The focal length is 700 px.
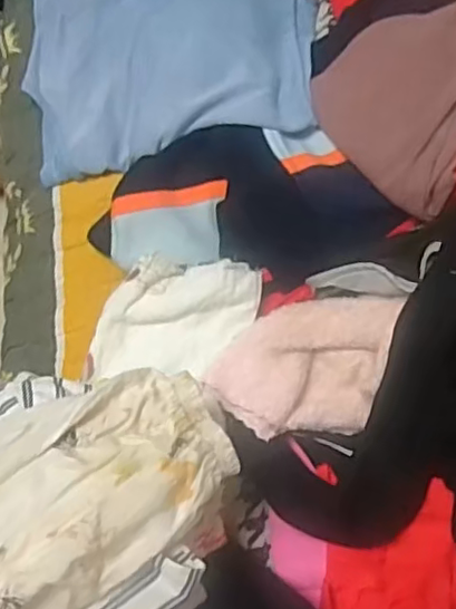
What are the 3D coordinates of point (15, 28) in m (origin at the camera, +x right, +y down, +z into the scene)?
(-0.218, -0.282, 0.738)

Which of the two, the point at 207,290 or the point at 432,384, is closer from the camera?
the point at 432,384

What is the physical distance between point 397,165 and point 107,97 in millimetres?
275

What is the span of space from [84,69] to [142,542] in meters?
0.452

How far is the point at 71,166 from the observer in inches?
25.51

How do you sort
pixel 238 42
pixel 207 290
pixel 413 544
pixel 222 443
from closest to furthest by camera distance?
pixel 222 443
pixel 413 544
pixel 207 290
pixel 238 42

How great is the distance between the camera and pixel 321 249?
0.584 m

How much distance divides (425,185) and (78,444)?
12.41 inches

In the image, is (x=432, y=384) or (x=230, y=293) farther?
(x=230, y=293)

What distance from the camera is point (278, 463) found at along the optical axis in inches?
21.91

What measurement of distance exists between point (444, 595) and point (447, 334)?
7.08 inches

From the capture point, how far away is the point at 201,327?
57.0 centimetres

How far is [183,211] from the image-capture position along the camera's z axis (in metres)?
0.588

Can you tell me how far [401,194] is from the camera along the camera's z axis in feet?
1.779

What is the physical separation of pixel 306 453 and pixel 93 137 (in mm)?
340

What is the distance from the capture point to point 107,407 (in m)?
0.459

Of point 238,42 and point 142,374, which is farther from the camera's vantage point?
point 238,42

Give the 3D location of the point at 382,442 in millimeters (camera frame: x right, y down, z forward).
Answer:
(114, 102, 512)

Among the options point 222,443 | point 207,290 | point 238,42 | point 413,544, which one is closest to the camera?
point 222,443

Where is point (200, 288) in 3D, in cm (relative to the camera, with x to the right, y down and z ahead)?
(-2.3, -1.3, 57.2)

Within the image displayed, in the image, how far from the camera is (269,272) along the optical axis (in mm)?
587

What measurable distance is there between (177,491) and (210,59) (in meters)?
0.391

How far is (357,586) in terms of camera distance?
0.511 metres
